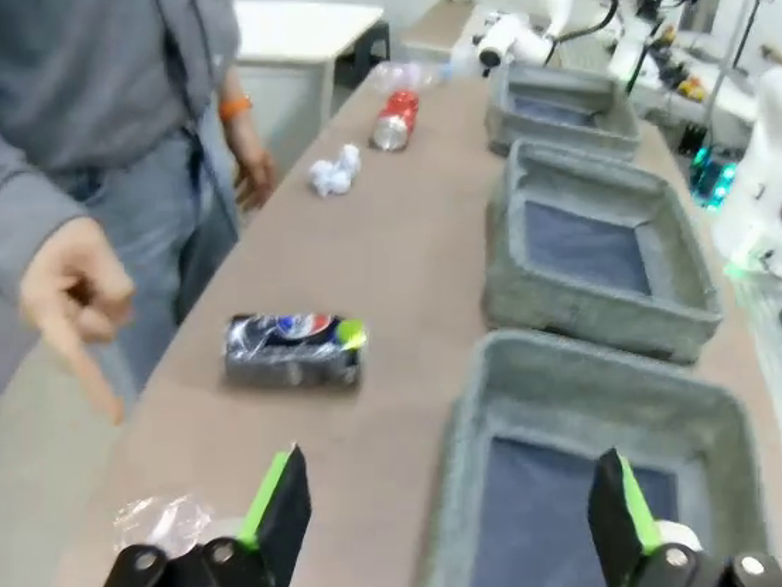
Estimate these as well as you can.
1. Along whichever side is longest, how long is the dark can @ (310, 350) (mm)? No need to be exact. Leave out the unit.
107
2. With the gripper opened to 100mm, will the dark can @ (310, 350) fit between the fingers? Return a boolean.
true
